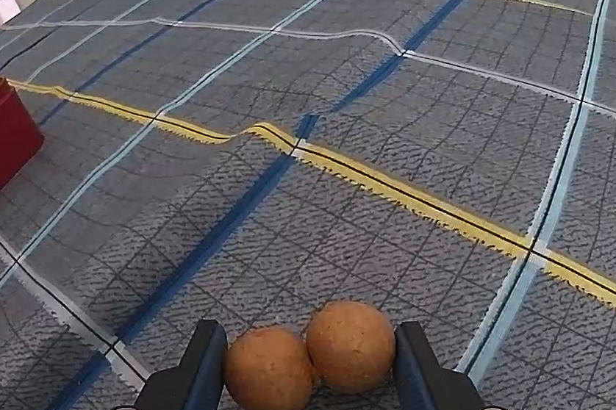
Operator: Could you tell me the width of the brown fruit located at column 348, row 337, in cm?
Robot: 2.3
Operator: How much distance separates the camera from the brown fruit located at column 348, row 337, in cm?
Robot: 11.0
